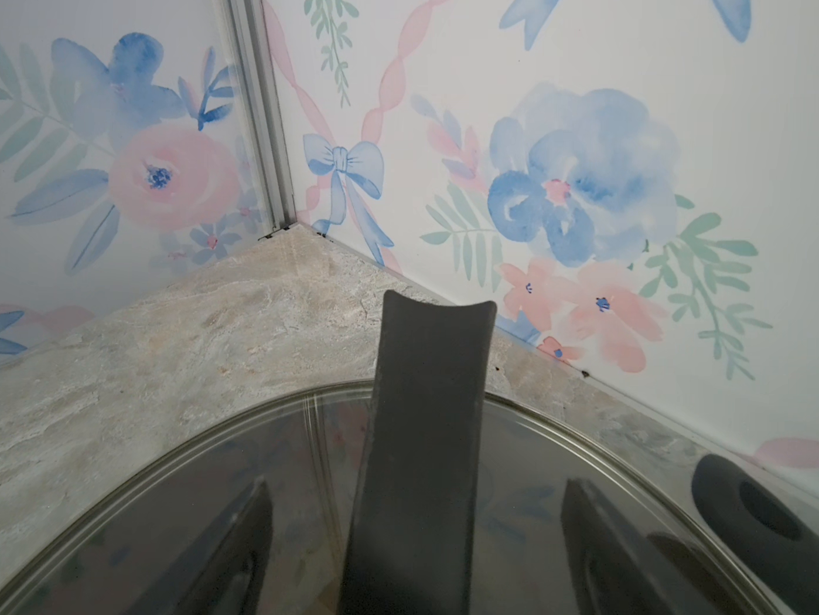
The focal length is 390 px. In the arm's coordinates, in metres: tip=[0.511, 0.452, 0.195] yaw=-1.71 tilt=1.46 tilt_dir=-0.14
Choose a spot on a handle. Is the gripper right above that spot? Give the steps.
Handle: pixel (423, 411)
Spot straight below the gripper: (427, 521)
Error right in the picture ≈ -0.002 m
Error up in the picture ≈ 0.026 m
Picture right, in the arm's axes = (cos(yaw), sin(yaw)) = (cos(-1.71), sin(-1.71)) = (-0.139, -0.990)
Picture up, in the arm's axes = (-sin(yaw), cos(yaw)) = (0.990, -0.139)
Move = error right * picture right + error up * picture up = -0.002 * (-0.139, -0.990) + 0.026 * (0.990, -0.139) = (0.026, -0.002) m
New position = tip + move = (0.511, 0.452) + (0.026, -0.002) = (0.537, 0.450) m
Distance to move = sqrt(0.026^2 + (-0.002)^2) = 0.026 m
Lined up (within 0.02 m)? 0.026 >= 0.02, so no
